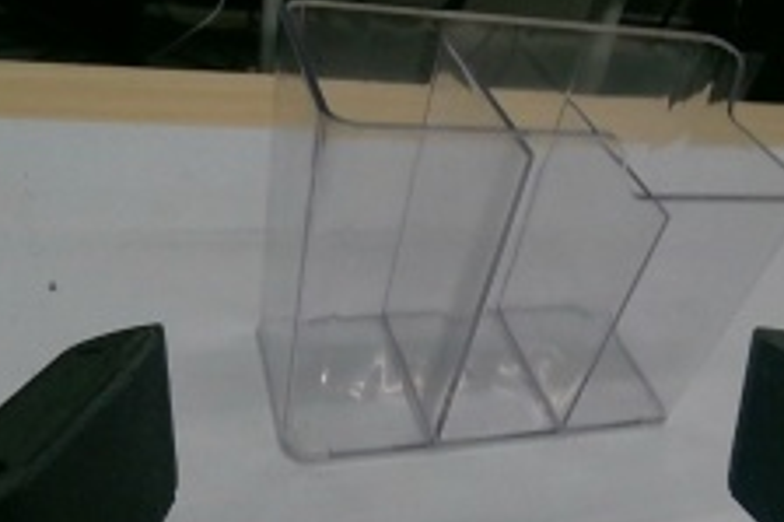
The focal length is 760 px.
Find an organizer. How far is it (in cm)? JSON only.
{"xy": [533, 201], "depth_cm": 17.4}
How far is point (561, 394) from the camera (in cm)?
22.5
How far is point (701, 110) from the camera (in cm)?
22.6
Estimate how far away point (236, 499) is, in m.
0.197
